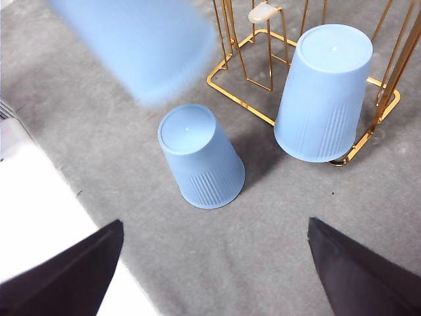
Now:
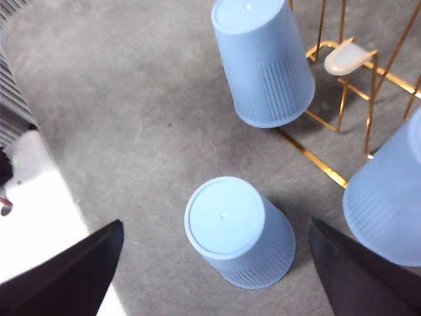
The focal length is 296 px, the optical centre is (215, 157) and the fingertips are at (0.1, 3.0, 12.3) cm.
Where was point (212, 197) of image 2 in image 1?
[178, 119]
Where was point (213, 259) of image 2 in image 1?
[178, 155]
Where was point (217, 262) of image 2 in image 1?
[181, 159]
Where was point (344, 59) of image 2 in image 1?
[259, 13]
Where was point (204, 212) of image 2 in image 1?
[173, 129]
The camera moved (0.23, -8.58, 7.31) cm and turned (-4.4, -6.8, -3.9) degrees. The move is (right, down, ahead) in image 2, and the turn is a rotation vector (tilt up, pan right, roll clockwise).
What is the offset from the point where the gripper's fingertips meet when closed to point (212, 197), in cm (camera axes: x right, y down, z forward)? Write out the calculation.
Match in image 1: (178, 119)
Lens distortion: small
With the camera's turn undone = (178, 119) rotated by (4.4, 6.8, 3.9) degrees = (217, 95)
Disparity in y = 95 - 197 = -102 px
Pixels from centre = 95 - 157 = -62 px
Depth = (focal length * move down - pixels from centre * move ahead) / disparity = (296 * (-8.58) - (-62) * 7.31) / (-102) = (-2539.68 - (-453.22)) / (-102) = -2086.46 / (-102) = 20.5 cm
Right of the camera = (x - centre x) * depth / focal length = (212 - 215) * 20.5 / 296 = -0.2 cm
Down from the camera = (y - centre y) * depth / focal length = (197 - 157) * 20.5 / 296 = 2.8 cm
From the fingertips = (right, down, depth) - fingertips = (-0.2, 2.8, 20.5) - (0.1, 3.0, 12.3) = (-0.3, -0.2, 8.2) cm
Would the fingertips close on that exact spot? no
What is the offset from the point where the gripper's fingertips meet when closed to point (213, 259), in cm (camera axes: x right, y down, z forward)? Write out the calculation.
Match in image 1: (178, 155)
Lens distortion: small
With the camera's turn undone = (178, 155) rotated by (4.4, 6.8, 3.9) degrees = (214, 131)
Disparity in y = 131 - 259 = -128 px
Pixels from centre = 131 - 157 = -26 px
Depth = (focal length * move down - pixels from centre * move ahead) / disparity = (296 * (-8.58) - (-26) * 7.31) / (-128) = (-2539.68 - (-190.06)) / (-128) = -2349.62 / (-128) = 18.4 cm
Right of the camera = (x - centre x) * depth / focal length = (213 - 215) * 18.4 / 296 = -0.1 cm
Down from the camera = (y - centre y) * depth / focal length = (259 - 157) * 18.4 / 296 = 6.3 cm
From the fingertips = (right, down, depth) - fingertips = (-0.1, 6.3, 18.4) - (0.1, 3.0, 12.3) = (-0.2, 3.3, 6.1) cm
Would the fingertips close on that exact spot? no
